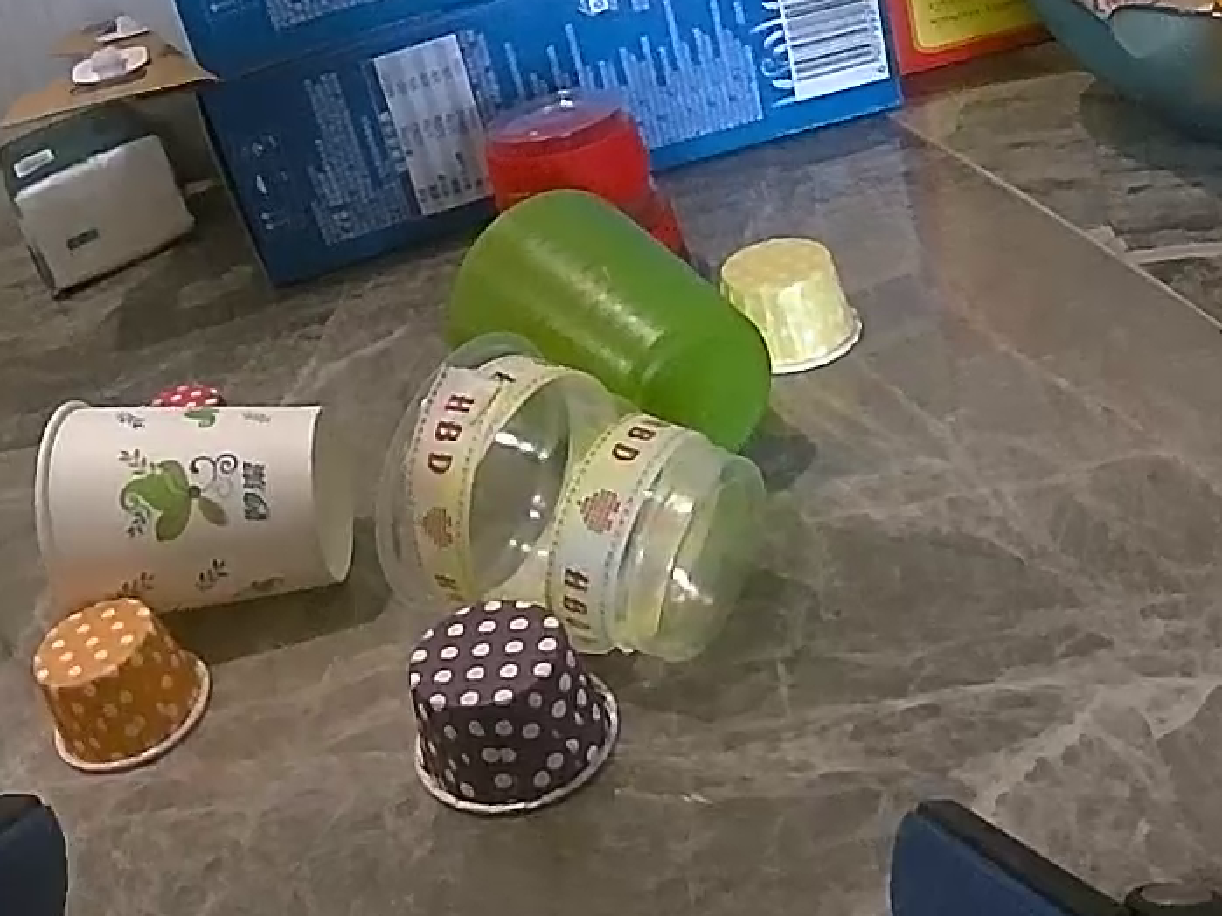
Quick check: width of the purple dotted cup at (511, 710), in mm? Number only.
48
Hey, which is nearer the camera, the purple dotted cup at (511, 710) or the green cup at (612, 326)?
purple dotted cup
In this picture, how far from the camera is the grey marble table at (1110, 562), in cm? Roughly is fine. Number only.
30
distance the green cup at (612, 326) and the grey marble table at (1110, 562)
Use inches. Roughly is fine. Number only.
6
